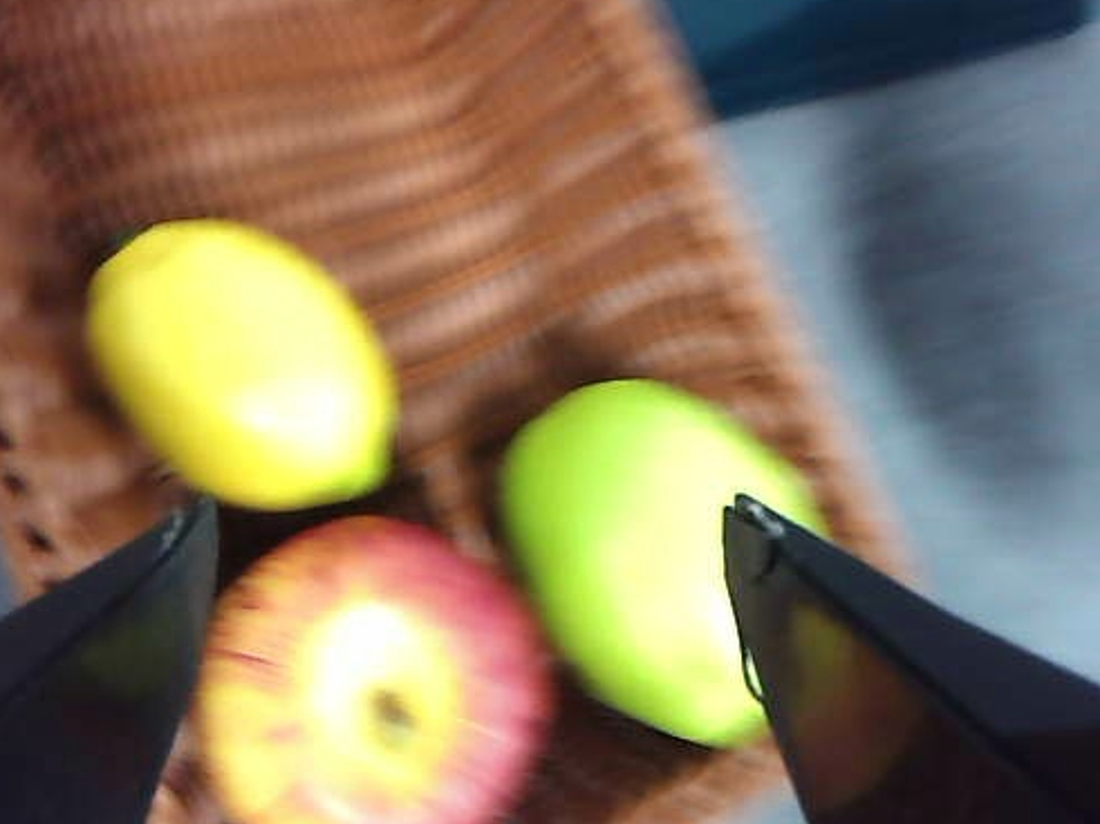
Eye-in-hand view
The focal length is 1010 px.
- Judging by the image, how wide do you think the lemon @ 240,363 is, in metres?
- Looks like 0.079 m.
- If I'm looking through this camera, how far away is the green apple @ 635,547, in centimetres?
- Looks like 23.1 cm.
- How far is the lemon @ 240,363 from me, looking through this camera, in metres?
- Approximately 0.229 m.
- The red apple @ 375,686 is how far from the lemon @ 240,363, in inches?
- That's roughly 3.0 in.
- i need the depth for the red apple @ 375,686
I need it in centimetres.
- Estimated at 20.7 cm.
